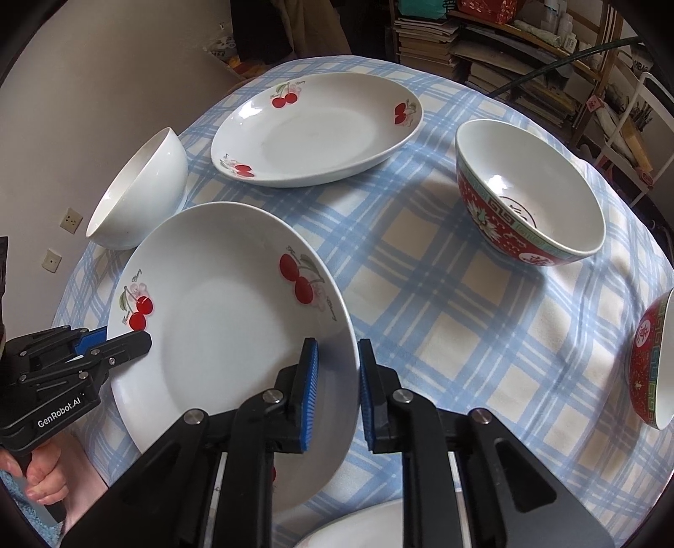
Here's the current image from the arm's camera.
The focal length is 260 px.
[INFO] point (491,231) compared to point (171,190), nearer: Point (491,231).
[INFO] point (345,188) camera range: 0.179 m.
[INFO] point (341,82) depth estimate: 0.223 m.
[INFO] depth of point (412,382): 0.129 m.
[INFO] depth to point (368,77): 0.210 m.
